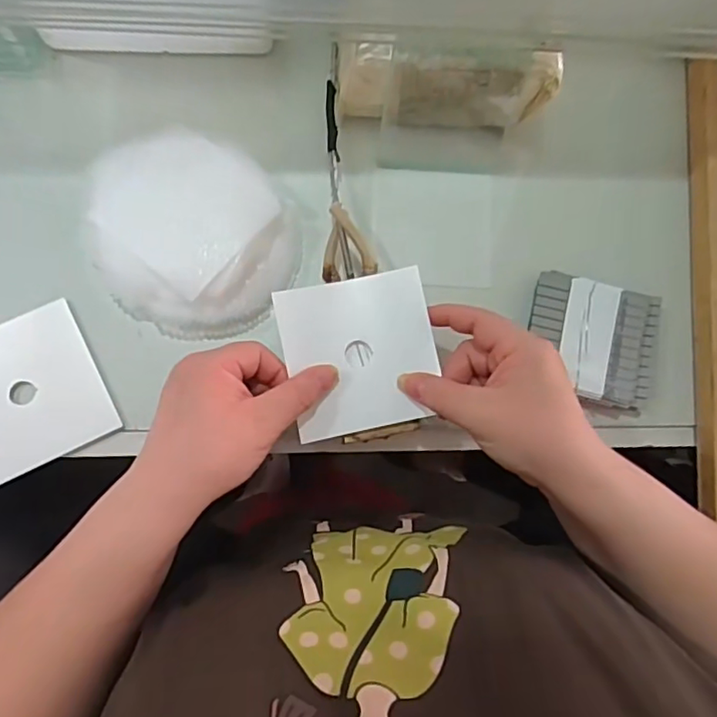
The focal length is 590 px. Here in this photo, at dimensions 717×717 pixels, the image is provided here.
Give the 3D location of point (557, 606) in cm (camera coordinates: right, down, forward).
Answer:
(9.3, 11.6, 27.5)

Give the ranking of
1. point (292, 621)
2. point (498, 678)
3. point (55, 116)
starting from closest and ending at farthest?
point (498, 678), point (292, 621), point (55, 116)

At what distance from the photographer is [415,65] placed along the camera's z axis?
38.5 centimetres

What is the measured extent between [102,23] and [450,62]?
223 millimetres

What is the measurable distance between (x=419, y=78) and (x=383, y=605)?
0.326 meters

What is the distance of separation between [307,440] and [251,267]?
0.126 metres

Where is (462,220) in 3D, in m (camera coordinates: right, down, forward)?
(0.080, -0.106, 0.450)

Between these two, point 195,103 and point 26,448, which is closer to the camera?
point 26,448

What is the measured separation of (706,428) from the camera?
428 mm

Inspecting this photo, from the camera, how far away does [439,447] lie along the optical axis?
417mm

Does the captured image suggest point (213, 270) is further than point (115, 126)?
No

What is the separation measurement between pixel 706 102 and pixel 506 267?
212 mm

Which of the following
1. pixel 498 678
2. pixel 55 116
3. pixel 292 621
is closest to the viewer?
pixel 498 678

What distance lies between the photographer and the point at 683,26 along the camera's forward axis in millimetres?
453

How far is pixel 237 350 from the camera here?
34.3 centimetres

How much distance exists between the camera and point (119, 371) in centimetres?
40.5

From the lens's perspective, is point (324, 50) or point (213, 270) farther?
point (324, 50)

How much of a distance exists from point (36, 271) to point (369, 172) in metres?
0.248

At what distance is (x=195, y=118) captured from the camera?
43.6 cm

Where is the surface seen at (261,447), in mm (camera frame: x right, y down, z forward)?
(-55, 50, 332)

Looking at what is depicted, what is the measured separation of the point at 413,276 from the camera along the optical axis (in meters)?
0.375

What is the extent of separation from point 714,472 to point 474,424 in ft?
0.695

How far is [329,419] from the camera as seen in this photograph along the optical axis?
1.209 ft
